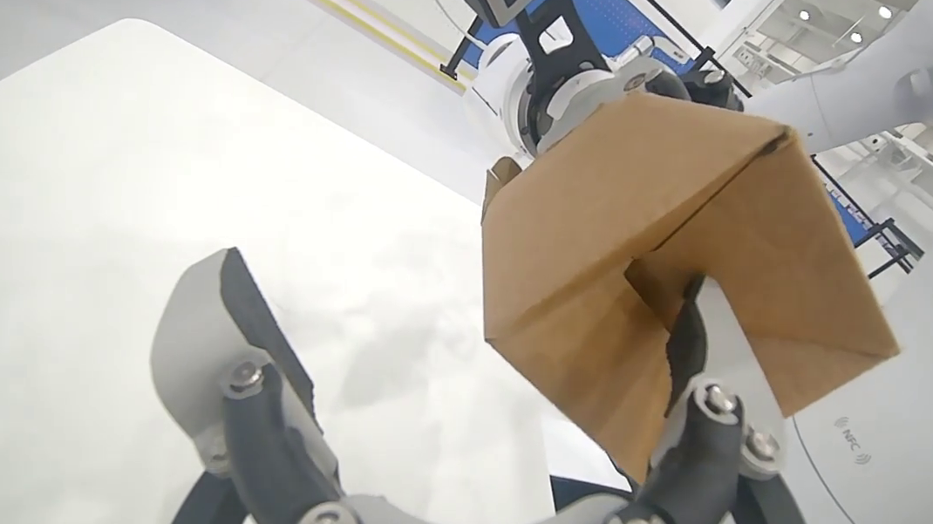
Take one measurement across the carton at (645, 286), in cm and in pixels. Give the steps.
Real size ≈ 8.3 cm
Edges: (506, 358), (825, 194)
Apparent size = √((825 - 506)² + (358 - 194)²) = 359 px
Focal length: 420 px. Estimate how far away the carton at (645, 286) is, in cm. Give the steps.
Distance from the camera = focal length × real size / apparent size = 420 × 8.3 / 359 = 9.7 cm
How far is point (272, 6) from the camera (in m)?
2.144
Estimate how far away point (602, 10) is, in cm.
268.2
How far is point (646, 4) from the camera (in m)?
2.698
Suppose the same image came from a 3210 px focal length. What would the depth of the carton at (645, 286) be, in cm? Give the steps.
Distance from the camera = focal length × real size / apparent size = 3210 × 8.3 / 359 = 74.2 cm
